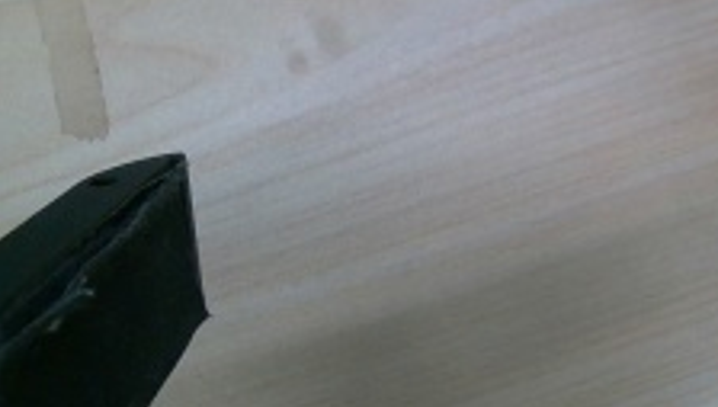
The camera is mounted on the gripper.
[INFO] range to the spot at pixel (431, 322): 0.14 metres
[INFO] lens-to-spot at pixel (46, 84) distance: 0.15 metres
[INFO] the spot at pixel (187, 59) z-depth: 0.15 metres
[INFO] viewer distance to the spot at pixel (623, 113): 0.14 metres
